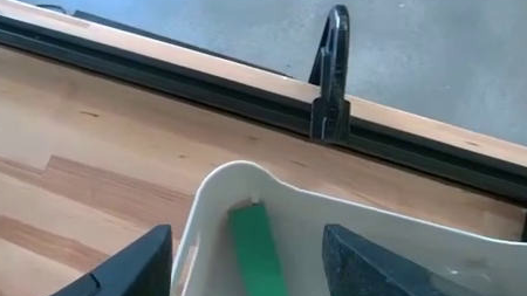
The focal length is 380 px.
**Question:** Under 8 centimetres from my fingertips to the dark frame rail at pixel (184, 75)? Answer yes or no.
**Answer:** No.

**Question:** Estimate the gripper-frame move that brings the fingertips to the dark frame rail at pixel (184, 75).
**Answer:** 3.4 centimetres left; 2.6 centimetres up; 19.9 centimetres forward.

